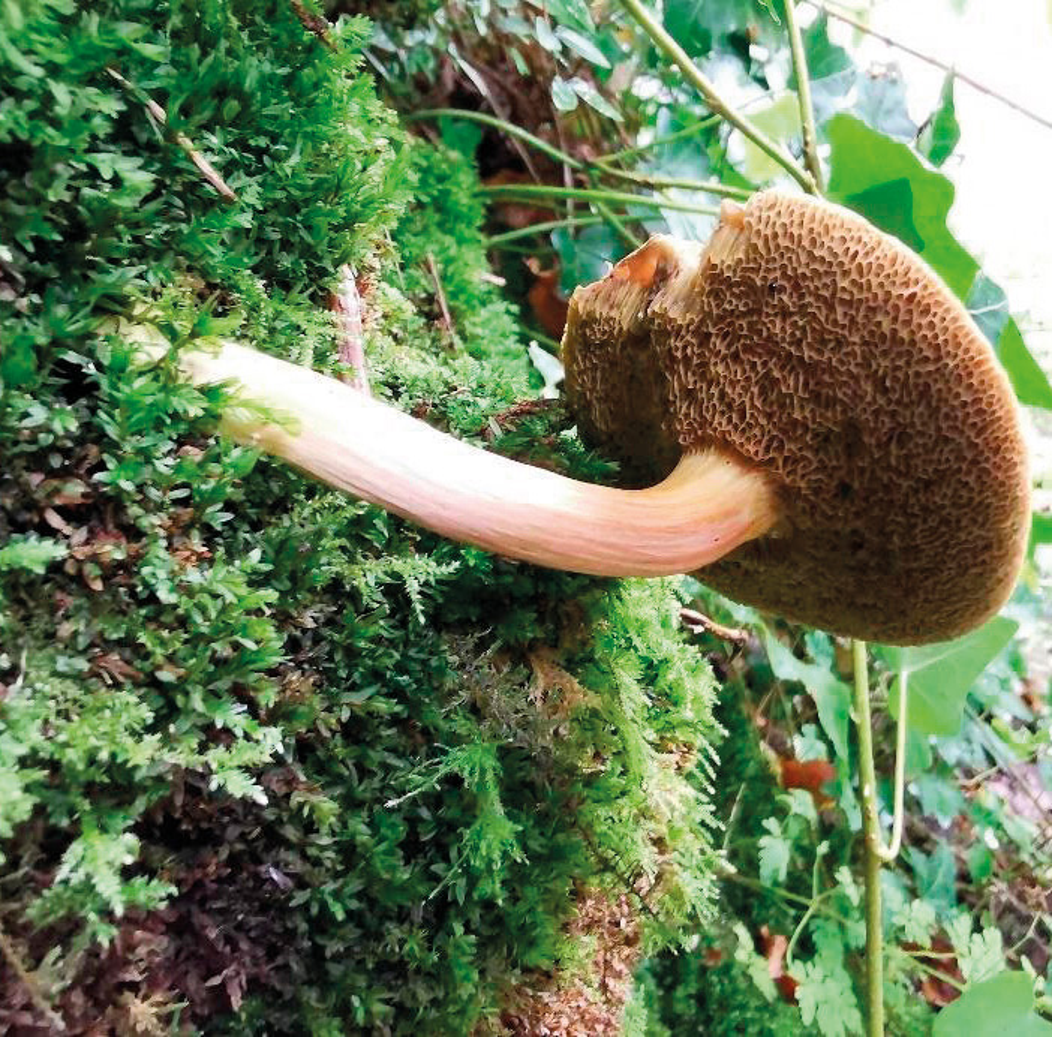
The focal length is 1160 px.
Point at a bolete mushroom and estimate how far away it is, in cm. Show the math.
Position in the image: (730, 432)
Edges: (185, 366), (1024, 450)
Span in the image = √((1024 - 185)² + (450 - 366)²) = 843 px
Real span ≈ 10.1 cm
Depth = focal length × real span / span in the image = 1160 × 10.1 / 843 = 13.9 cm
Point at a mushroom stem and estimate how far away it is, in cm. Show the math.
Position in the image: (484, 478)
Edges: (147, 348), (763, 532)
Span in the image = √((763 - 147)² + (532 - 348)²) = 643 px
Real span ≈ 7.4 cm
Depth = focal length × real span / span in the image = 1160 × 7.4 / 643 = 13.3 cm
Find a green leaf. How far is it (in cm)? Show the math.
Position in the image: (920, 204)
Edges: (829, 122), (974, 279)
Span in the image = √((974 - 829)² + (279 - 122)²) = 214 px
Real span ≈ 3.0 cm
Depth = focal length × real span / span in the image = 1160 × 3.0 / 214 = 16.3 cm
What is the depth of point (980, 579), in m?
0.15
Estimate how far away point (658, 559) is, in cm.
14.1
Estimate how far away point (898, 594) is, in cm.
15.2
